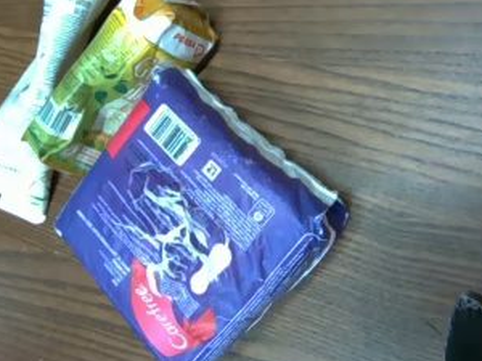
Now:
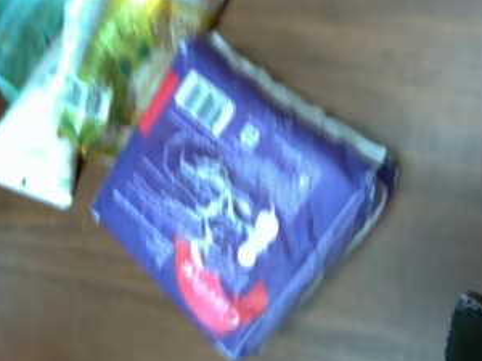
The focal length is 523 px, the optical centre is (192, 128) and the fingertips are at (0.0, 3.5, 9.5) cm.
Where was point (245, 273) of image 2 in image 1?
[196, 300]
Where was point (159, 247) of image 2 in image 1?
[117, 270]
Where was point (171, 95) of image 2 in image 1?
[140, 124]
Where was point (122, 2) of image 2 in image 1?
[109, 38]
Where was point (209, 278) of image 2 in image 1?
[162, 303]
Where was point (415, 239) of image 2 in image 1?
[361, 278]
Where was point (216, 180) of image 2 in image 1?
[175, 210]
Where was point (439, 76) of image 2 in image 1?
[405, 127]
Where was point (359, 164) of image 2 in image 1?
[311, 205]
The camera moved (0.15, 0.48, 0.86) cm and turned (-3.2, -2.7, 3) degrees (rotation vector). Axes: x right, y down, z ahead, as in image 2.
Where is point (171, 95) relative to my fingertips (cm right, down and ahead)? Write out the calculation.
In image 1: (140, 124)
Lens distortion: small
Without the rotation = (140, 124) rotated by (3.2, 2.7, -3) degrees = (164, 97)
Parallax in x = 164 - 171 = -7 px, too small to triangulate
Depth by eye ≈ 28.2 cm
Right of the camera = (x - centre x) · depth / focal length = (171 - 192) · 28.2 / 523 = -1.1 cm
Down from the camera = (y - centre y) · depth / focal length = (95 - 128) · 28.2 / 523 = -1.8 cm
From the fingertips = (right, down, depth) - fingertips = (-1.1, -1.8, 28.2) - (0.0, 3.5, 9.5) = (-1.1, -5.3, 18.7) cm
Would the fingertips close on that exact spot? no
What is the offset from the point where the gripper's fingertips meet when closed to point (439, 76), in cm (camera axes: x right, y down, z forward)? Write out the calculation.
In image 1: (405, 127)
Lens distortion: small, but there's too little parallax to triangulate reliably
Depth by eye ≈ 26.5 cm
Right of the camera = (x - centre x) · depth / focal length = (439 - 192) · 26.5 / 523 = 12.5 cm
Down from the camera = (y - centre y) · depth / focal length = (76 - 128) · 26.5 / 523 = -2.6 cm
From the fingertips = (right, down, depth) - fingertips = (12.5, -2.6, 26.5) - (0.0, 3.5, 9.5) = (12.5, -6.1, 17.0) cm
Would the fingertips close on that exact spot? no
